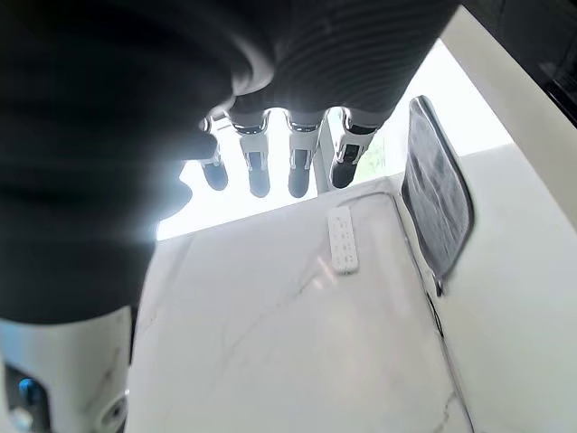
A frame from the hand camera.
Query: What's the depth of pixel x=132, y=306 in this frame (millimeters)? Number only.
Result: 63
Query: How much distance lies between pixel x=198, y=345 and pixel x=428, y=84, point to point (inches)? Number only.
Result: 32.8
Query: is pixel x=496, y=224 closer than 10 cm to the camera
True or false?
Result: false
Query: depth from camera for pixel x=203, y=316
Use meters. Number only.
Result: 0.865
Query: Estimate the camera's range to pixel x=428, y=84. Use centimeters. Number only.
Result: 38.1
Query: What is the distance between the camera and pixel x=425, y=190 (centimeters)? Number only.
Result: 47.5
